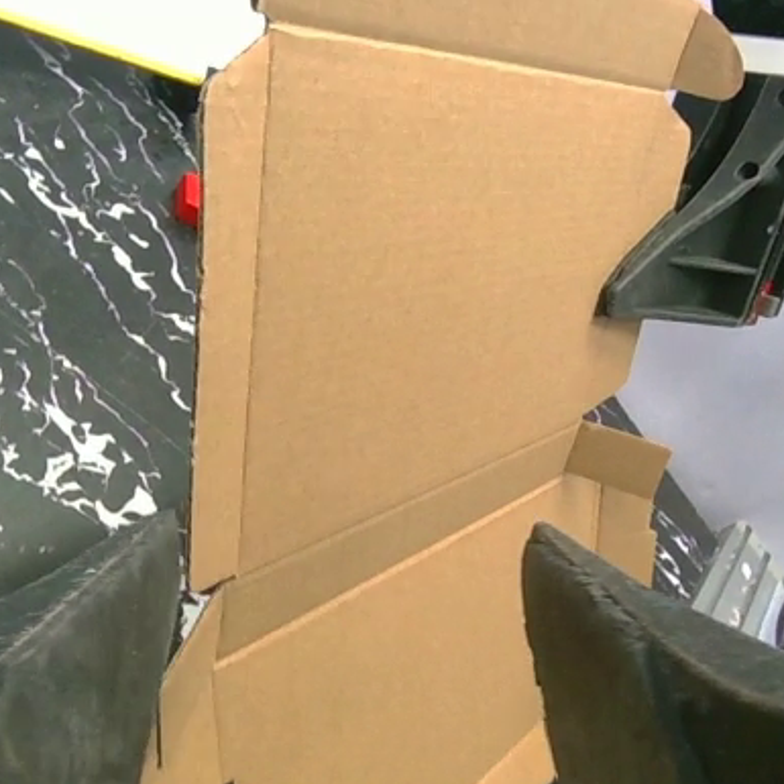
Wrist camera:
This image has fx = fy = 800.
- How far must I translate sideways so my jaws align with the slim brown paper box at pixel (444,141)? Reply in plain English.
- Something like 0.9 in right.
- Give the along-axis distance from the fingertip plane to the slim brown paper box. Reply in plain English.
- 4.1 in ahead.
